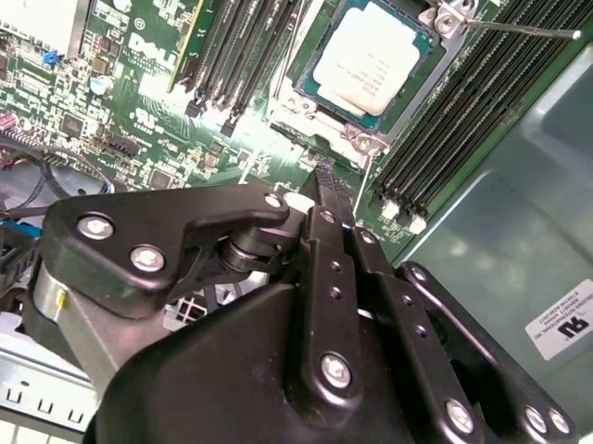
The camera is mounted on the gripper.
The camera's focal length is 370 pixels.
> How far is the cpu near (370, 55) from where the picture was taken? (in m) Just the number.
0.182
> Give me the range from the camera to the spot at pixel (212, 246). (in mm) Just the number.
104
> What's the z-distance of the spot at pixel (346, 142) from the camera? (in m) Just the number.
0.207
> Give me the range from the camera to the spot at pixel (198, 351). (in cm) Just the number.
6.0
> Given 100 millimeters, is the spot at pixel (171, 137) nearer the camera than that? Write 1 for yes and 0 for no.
0
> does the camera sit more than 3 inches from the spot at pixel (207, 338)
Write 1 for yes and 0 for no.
0
